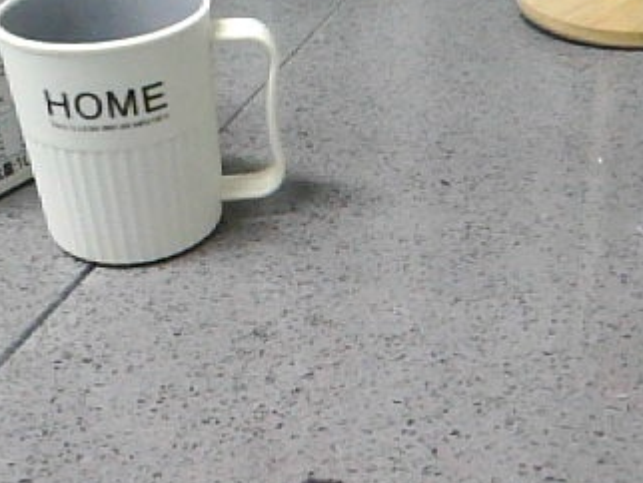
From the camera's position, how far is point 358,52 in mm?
581

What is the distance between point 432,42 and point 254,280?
25.5 centimetres

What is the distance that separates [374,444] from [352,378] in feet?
0.11

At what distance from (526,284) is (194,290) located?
0.425 ft

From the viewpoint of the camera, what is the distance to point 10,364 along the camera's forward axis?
13.85 inches

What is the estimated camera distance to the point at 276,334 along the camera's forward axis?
36.2cm

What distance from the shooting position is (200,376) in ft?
1.12

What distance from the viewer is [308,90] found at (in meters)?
0.54

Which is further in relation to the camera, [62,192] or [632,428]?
[62,192]

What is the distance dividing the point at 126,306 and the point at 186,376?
51 millimetres

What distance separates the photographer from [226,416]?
0.33m

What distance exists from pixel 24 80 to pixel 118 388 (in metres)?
0.12

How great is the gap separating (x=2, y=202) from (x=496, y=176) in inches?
8.92

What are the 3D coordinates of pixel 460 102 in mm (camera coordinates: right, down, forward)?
(72, -72, 520)

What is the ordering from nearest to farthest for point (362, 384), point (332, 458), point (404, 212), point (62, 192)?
point (332, 458), point (362, 384), point (62, 192), point (404, 212)

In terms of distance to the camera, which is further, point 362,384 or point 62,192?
point 62,192

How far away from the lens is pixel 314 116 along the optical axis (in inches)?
20.19

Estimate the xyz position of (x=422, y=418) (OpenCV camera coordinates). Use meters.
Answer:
(0.033, 0.058, 0.322)

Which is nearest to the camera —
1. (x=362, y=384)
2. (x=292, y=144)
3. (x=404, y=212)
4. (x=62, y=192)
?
(x=362, y=384)

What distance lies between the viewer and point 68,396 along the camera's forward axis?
336mm

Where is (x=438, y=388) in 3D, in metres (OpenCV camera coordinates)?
(0.040, 0.050, 0.334)

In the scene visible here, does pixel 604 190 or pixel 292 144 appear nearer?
pixel 604 190

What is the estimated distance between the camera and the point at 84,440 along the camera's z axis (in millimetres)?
318
